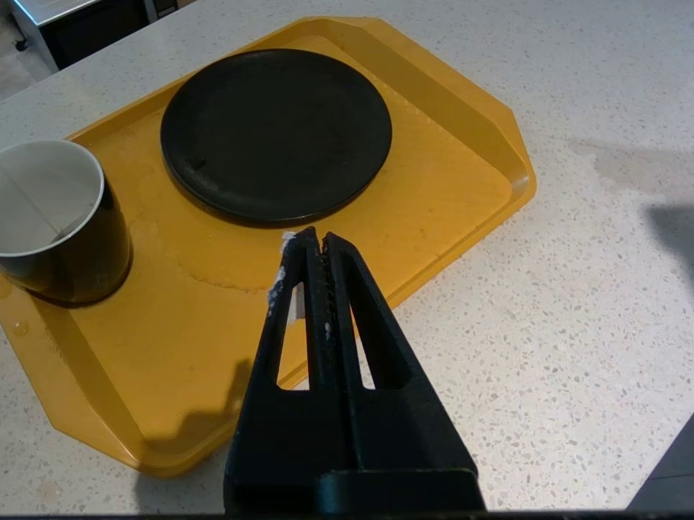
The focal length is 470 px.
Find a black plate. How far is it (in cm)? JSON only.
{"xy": [277, 123], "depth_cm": 42.5}
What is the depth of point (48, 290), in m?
0.312
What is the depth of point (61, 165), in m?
0.310
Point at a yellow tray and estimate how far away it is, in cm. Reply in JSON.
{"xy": [136, 360], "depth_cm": 33.2}
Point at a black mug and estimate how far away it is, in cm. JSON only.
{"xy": [40, 221], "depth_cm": 33.8}
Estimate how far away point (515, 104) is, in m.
0.452
